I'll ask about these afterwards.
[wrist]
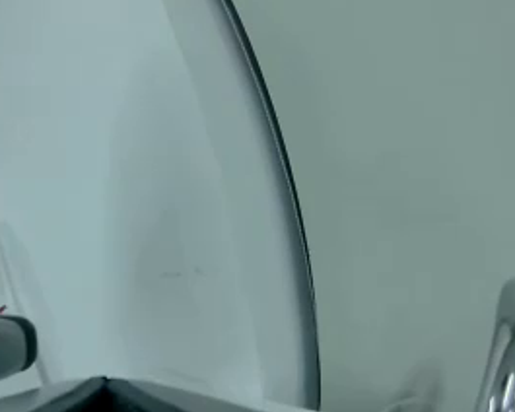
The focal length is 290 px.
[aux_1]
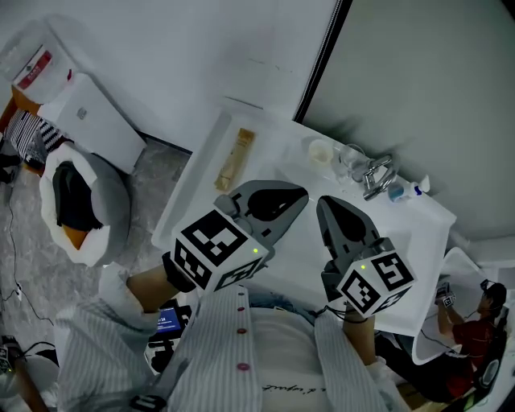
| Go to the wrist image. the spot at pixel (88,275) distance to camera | 21.6 inches |
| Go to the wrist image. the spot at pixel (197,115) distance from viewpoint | 14.3 inches |
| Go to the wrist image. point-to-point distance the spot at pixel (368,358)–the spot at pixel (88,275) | 21.9 inches |
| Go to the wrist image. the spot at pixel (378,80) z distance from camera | 16.3 inches |
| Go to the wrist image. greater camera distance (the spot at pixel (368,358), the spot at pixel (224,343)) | the spot at pixel (368,358) |
